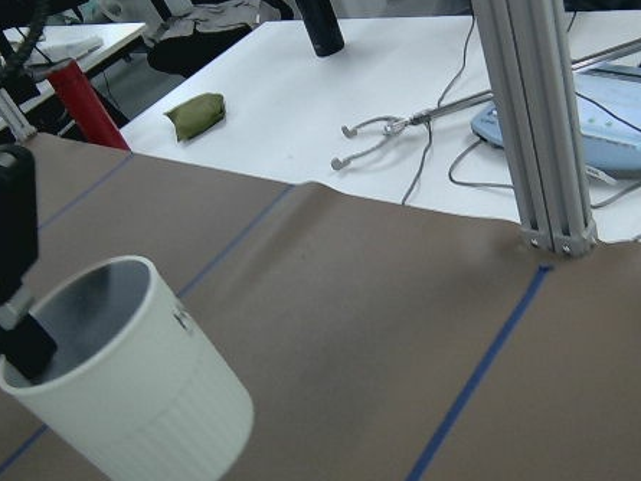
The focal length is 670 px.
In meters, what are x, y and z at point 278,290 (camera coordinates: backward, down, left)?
(-0.755, 0.056, 0.047)

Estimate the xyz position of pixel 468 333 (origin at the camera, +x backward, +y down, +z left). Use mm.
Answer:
(-606, 86, -137)

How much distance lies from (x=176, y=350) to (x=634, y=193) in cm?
67.4

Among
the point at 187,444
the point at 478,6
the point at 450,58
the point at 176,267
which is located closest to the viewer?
the point at 187,444

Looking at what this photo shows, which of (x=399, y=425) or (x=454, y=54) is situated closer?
(x=399, y=425)

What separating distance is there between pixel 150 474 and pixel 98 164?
3.144 feet

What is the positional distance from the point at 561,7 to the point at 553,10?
1.1 cm

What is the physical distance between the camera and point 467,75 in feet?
3.933

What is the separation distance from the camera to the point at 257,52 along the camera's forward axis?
1677 mm

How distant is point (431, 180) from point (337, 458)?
538 mm

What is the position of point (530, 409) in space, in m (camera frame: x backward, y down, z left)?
(-0.522, 0.136, -0.168)

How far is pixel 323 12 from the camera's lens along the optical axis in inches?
56.73

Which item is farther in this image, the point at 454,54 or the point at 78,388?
the point at 454,54

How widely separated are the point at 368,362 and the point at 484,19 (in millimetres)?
319

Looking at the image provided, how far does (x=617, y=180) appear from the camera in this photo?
838 mm

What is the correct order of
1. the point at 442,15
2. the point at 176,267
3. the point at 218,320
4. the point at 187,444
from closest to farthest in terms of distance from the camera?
the point at 187,444 → the point at 218,320 → the point at 176,267 → the point at 442,15

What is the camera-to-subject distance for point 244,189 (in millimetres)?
960

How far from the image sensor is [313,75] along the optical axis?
1.445 m

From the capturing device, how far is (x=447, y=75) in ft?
4.031

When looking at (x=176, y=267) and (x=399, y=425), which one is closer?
(x=399, y=425)

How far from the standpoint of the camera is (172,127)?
1493mm

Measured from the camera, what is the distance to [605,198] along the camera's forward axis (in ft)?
2.703

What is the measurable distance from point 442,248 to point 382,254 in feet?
0.229
